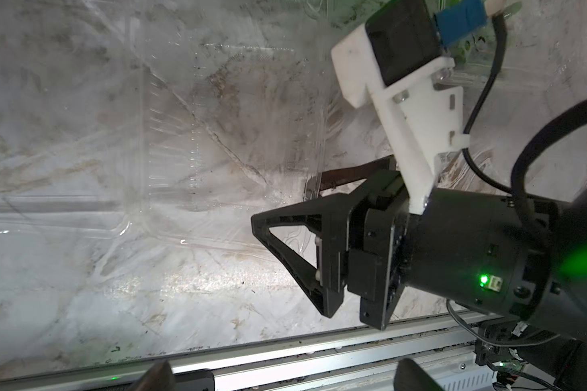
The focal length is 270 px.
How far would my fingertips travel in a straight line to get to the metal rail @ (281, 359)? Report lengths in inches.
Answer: 9.8 in.
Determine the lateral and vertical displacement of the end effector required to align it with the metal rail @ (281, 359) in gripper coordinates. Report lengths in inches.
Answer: 0.2 in left / 7.7 in down.
